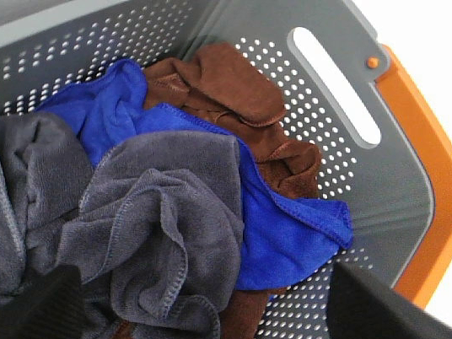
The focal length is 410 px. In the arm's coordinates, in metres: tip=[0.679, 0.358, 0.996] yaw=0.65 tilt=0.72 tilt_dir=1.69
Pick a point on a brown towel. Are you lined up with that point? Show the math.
Brown towel: at (228, 88)
Going straight down, the gripper lands at: (90, 288)
Offset right in the picture: about 0.110 m
Offset up in the picture: about 0.173 m
Picture right, in the arm's axes = (cos(yaw), sin(yaw)) = (cos(0.65), sin(0.65)) = (0.796, 0.605)
Picture up, in the arm's axes = (-sin(yaw), cos(yaw)) = (-0.605, 0.796)
Move = offset right * picture right + offset up * picture up = 0.110 * (0.796, 0.605) + 0.173 * (-0.605, 0.796) = (-0.017, 0.204) m
Goal = tip + move = (0.679, 0.358) + (-0.017, 0.204) = (0.662, 0.562) m
Length of the move = sqrt((-0.017)^2 + 0.204^2) = 0.205 m
Lined up (within 0.02 m)? 0.205 >= 0.02, so no
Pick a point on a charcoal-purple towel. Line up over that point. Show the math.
Charcoal-purple towel: at (153, 244)
Going straight down, the gripper lands at: (90, 288)
Offset right in the picture: about 0.038 m
Offset up in the picture: about 0.029 m
Picture right, in the arm's axes = (cos(yaw), sin(yaw)) = (cos(0.65), sin(0.65)) = (0.796, 0.605)
Picture up, in the arm's axes = (-sin(yaw), cos(yaw)) = (-0.605, 0.796)
Move = offset right * picture right + offset up * picture up = 0.038 * (0.796, 0.605) + 0.029 * (-0.605, 0.796) = (0.013, 0.046) m
Goal = tip + move = (0.679, 0.358) + (0.013, 0.046) = (0.692, 0.404) m
Length of the move = sqrt(0.013^2 + 0.046^2) = 0.048 m
Lined up before the move (within 0.02 m)? 0.048 >= 0.02, so no
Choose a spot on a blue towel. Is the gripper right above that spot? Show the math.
Blue towel: at (274, 228)
Going straight down, the gripper lands at: (90, 288)
Offset right in the picture: about 0.153 m
Offset up in the picture: about 0.049 m
Picture right, in the arm's axes = (cos(yaw), sin(yaw)) = (cos(0.65), sin(0.65)) = (0.796, 0.605)
Picture up, in the arm's axes = (-sin(yaw), cos(yaw)) = (-0.605, 0.796)
Move = offset right * picture right + offset up * picture up = 0.153 * (0.796, 0.605) + 0.049 * (-0.605, 0.796) = (0.092, 0.132) m
Goal = tip + move = (0.679, 0.358) + (0.092, 0.132) = (0.771, 0.490) m
Length of the move = sqrt(0.092^2 + 0.132^2) = 0.161 m
Lined up (within 0.02 m)? 0.161 >= 0.02, so no
